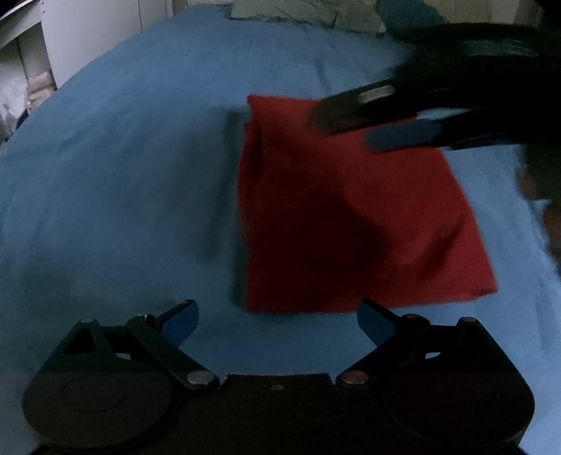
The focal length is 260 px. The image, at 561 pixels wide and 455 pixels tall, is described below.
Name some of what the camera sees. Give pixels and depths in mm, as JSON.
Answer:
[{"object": "folded red garment", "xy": [350, 224], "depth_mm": 191}, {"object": "bed", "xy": [122, 158], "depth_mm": 238}]

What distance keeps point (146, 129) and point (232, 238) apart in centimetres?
20.2

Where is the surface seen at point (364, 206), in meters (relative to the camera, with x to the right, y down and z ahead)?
(0.067, -0.030, 0.200)

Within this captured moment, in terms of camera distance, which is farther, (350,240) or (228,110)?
(228,110)

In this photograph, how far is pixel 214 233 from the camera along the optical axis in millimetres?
196

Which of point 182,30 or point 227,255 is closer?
point 227,255

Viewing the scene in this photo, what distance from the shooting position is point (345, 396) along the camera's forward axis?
0.176 feet

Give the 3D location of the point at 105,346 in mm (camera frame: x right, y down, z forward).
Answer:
(-58, 34, 68)

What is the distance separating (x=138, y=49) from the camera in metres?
0.477

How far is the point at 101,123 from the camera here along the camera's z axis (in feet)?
0.900

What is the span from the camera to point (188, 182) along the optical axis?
8.79 inches

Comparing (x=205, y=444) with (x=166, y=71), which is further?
(x=166, y=71)

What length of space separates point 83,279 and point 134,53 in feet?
2.101

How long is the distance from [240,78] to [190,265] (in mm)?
340

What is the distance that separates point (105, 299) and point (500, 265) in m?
0.365

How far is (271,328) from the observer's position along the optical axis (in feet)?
0.525

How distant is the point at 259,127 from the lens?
26.3 cm

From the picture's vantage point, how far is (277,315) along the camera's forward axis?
6.50 inches
